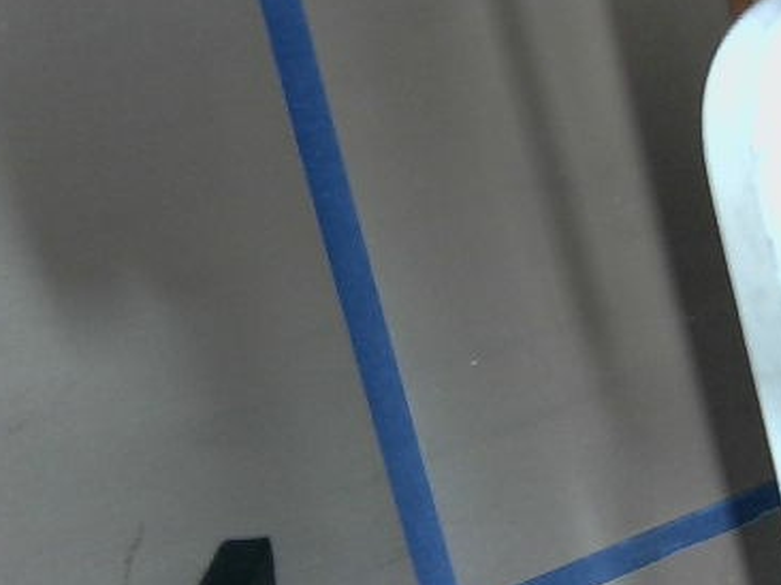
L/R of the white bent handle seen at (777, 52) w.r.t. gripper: Right
